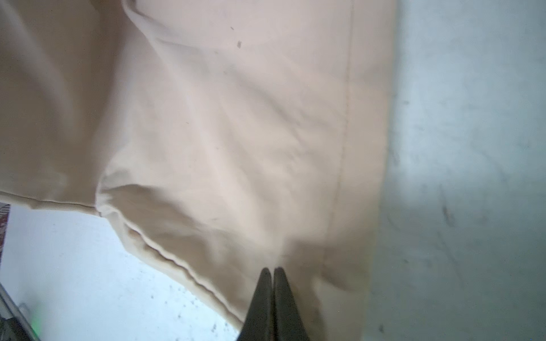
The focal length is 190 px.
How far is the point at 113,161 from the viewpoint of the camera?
0.186 metres

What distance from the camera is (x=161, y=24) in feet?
0.543

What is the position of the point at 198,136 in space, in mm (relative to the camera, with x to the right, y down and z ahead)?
(-52, -21, 137)

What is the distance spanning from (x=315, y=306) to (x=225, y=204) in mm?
76

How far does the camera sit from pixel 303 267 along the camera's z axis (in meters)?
0.109

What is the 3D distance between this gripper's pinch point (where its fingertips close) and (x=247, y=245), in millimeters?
32

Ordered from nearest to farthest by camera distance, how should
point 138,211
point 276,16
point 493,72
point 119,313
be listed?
point 493,72 < point 276,16 < point 138,211 < point 119,313

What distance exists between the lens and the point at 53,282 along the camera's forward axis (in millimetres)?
272

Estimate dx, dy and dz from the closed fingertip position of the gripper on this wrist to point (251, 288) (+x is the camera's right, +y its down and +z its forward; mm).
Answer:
(-12, 22, 28)

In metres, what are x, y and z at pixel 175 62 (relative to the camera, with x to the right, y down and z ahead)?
(-0.077, -0.078, 0.152)

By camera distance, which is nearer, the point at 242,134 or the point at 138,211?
the point at 242,134

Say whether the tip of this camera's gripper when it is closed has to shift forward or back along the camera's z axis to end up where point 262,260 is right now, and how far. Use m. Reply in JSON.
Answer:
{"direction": "forward", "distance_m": 0.025}

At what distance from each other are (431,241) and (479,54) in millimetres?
81

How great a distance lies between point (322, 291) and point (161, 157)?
146 mm

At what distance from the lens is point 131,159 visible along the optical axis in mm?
174

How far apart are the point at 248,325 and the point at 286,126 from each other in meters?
0.084

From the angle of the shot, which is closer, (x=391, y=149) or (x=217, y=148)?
(x=391, y=149)

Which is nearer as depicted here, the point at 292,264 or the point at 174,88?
the point at 292,264

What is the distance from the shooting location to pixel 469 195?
82mm

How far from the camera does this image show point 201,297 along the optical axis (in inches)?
5.13

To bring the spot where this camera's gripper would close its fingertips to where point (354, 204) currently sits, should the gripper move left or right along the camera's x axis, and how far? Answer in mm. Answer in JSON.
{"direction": "right", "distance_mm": 45}

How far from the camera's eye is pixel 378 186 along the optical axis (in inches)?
3.84

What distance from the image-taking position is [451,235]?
0.275 ft

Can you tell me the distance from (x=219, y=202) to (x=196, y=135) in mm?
49

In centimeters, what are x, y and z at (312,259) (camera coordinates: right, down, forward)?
(2.3, 4.8, 10.8)

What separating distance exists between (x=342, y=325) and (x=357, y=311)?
0.035 feet

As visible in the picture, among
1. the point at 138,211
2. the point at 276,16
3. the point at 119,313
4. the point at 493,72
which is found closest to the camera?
the point at 493,72
